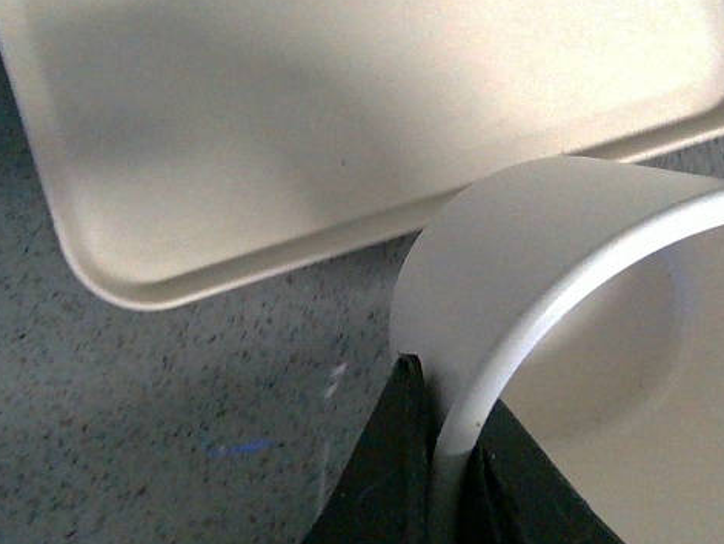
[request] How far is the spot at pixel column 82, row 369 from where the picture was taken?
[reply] 22.8 centimeters
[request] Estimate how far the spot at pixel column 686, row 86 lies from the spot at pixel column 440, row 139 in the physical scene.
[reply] 10.9 centimeters
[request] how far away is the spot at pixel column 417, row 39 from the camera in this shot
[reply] 24.1 centimeters
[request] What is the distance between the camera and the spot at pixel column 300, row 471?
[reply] 23.7 centimeters
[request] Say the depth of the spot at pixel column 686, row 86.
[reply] 25.2 centimeters
